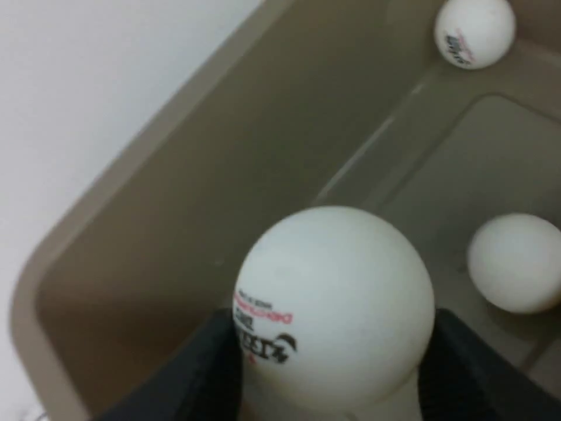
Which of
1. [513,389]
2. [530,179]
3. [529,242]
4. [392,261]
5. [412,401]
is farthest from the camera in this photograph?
[530,179]

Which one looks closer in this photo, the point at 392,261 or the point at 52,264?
the point at 392,261

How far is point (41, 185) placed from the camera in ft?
0.847

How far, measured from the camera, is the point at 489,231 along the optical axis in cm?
21.6

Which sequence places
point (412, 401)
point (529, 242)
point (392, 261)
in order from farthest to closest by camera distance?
point (412, 401)
point (529, 242)
point (392, 261)

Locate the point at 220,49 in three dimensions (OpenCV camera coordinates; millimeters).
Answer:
(-28, -75, 250)

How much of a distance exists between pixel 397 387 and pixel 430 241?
0.166 meters

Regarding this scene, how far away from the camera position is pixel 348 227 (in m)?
0.107

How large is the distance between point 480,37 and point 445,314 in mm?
202

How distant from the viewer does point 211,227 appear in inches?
10.51

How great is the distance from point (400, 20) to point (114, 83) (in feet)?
0.489

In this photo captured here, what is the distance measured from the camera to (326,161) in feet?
0.952

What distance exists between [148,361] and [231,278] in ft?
0.206

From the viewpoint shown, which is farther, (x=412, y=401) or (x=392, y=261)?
(x=412, y=401)

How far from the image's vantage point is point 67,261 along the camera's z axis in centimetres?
23.5

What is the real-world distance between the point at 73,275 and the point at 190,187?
0.063 m

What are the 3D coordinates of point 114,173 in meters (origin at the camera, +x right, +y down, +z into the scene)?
(-0.074, -0.016, 0.243)

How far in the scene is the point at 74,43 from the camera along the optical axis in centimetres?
23.6

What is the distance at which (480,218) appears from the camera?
252 mm

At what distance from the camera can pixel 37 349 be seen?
21.3 cm

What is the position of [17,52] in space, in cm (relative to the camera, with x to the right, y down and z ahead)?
(-10.6, -6.4, 22.4)

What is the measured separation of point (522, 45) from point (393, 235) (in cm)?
23.0

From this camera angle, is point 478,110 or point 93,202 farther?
point 478,110
